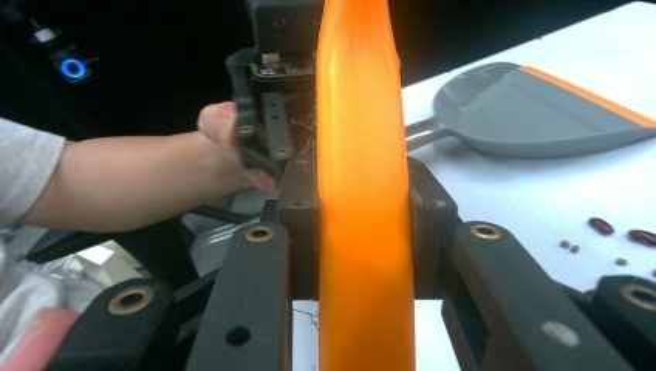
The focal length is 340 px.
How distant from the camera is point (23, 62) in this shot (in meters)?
0.859

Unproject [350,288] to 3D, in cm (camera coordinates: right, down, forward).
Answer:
(0.6, 2.4, 8.0)

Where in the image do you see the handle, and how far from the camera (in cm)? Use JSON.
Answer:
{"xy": [362, 192], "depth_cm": 8.1}

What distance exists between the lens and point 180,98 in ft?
3.403

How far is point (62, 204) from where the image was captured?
1.113 ft

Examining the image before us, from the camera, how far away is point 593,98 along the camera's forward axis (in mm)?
323

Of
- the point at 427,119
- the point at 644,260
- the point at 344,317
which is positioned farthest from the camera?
the point at 427,119

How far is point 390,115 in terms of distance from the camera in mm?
83

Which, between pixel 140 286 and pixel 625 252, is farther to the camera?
pixel 625 252

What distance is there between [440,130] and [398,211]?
0.847 feet

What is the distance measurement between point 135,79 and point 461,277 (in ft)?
3.752

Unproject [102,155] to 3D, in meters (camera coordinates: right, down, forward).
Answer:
(-0.228, -0.032, 0.340)

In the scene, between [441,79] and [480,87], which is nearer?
[480,87]

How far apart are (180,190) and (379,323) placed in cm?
30.5

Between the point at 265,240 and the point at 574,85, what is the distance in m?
0.402

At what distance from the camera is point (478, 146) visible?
30.3 centimetres

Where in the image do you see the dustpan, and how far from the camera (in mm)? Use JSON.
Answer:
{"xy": [534, 113], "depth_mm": 336}

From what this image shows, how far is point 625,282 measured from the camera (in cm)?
6.2

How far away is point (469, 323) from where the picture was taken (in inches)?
2.78
